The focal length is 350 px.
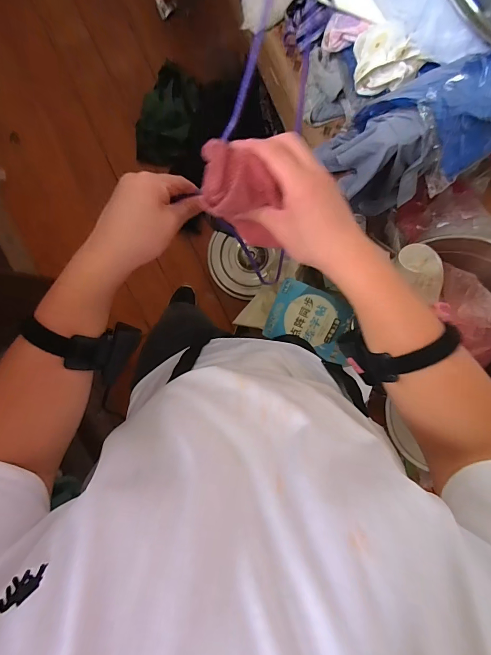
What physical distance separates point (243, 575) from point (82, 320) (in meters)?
0.272

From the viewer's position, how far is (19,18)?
139.6cm

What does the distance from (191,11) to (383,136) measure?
1211 millimetres

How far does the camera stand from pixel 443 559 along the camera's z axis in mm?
199

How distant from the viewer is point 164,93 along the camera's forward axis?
4.306 feet

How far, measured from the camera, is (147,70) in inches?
53.72

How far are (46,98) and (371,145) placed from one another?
4.551 feet

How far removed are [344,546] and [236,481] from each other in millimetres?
81

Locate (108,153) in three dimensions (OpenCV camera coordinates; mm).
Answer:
(-533, -679, 1348)

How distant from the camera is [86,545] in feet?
0.653

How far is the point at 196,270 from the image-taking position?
1520mm

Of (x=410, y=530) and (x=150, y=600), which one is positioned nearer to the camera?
(x=150, y=600)

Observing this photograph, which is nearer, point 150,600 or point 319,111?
point 150,600

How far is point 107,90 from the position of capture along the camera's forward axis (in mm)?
1373

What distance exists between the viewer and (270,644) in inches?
6.37

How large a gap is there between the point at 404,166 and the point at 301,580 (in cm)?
87.6

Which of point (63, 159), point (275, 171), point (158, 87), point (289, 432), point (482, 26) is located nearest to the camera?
point (289, 432)

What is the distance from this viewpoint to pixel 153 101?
1.322 meters

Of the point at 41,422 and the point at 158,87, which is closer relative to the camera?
the point at 41,422

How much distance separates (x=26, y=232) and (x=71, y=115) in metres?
0.520

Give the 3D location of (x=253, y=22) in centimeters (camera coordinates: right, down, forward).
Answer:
(2.3, -84.2, 95.5)

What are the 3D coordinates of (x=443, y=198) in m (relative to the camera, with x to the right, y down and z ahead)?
(0.784, -0.508, 1.366)

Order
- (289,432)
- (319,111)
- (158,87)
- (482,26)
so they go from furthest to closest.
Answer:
(158,87)
(319,111)
(482,26)
(289,432)
